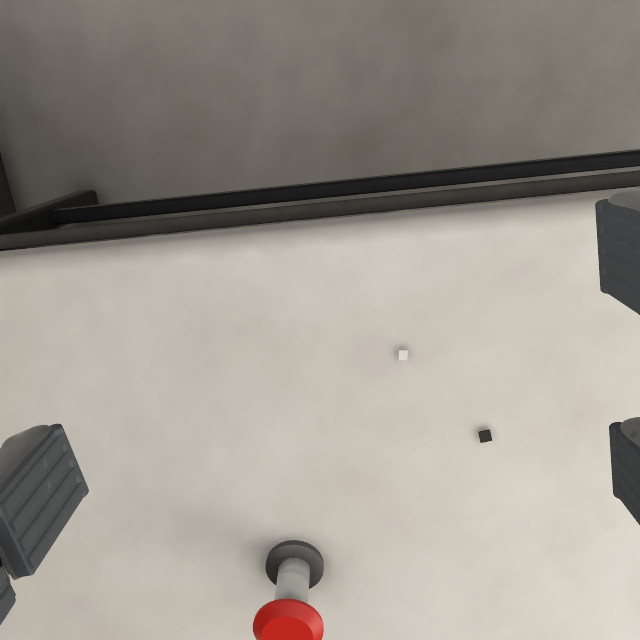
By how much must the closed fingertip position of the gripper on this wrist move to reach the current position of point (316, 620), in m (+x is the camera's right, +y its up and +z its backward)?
(-0.005, -0.212, -0.325)

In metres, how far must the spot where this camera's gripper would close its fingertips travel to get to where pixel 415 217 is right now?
0.324

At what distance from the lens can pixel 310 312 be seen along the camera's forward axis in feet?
1.519

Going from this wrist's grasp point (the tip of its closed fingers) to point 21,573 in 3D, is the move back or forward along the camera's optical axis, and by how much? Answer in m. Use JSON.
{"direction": "back", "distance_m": 0.019}

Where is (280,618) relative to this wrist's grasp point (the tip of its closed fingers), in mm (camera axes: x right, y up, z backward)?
(-33, -207, -319)

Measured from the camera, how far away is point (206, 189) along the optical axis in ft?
3.968

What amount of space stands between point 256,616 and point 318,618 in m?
0.048

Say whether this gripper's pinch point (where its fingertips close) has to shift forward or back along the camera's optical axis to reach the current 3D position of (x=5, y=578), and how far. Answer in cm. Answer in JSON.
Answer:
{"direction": "back", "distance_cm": 2.8}

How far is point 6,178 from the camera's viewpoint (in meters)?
1.205

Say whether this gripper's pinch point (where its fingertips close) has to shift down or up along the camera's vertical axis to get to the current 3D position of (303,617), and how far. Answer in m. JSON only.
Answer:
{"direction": "down", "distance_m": 0.207}

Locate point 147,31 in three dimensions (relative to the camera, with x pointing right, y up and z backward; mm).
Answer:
(-317, 531, -1115)

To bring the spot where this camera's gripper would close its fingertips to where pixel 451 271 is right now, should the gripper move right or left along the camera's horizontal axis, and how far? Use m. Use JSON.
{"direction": "right", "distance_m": 0.095}

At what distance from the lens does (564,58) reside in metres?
1.105

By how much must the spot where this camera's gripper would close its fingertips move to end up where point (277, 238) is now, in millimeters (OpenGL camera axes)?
(-34, 82, -303)

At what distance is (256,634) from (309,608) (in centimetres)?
4.9

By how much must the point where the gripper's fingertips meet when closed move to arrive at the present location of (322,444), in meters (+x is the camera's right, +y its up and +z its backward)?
(0.000, -0.082, -0.356)

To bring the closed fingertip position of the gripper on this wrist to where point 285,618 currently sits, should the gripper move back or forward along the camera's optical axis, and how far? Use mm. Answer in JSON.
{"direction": "forward", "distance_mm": 319}

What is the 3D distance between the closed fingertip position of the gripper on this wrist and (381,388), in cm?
34.2

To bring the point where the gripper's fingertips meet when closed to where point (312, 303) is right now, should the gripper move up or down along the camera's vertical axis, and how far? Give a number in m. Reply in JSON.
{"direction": "up", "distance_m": 0.034}

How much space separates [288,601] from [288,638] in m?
0.031
